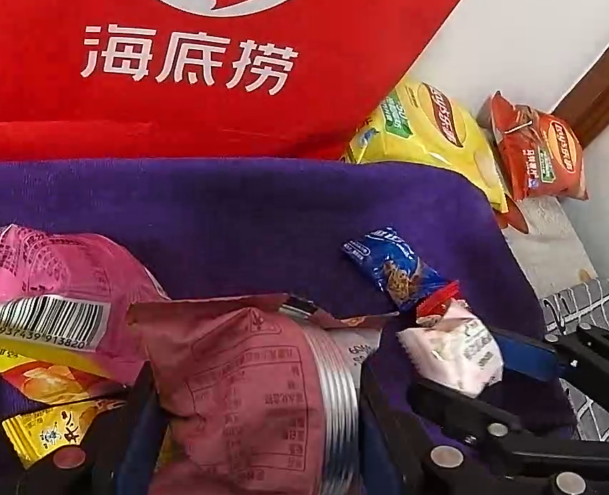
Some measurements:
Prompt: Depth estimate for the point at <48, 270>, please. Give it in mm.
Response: 110 millimetres

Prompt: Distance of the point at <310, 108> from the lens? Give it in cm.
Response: 22 centimetres

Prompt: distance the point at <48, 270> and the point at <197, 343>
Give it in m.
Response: 0.05 metres

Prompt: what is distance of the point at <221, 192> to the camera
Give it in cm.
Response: 23 centimetres

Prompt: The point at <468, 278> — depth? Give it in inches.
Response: 12 inches

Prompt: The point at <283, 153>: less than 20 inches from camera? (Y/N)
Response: Y

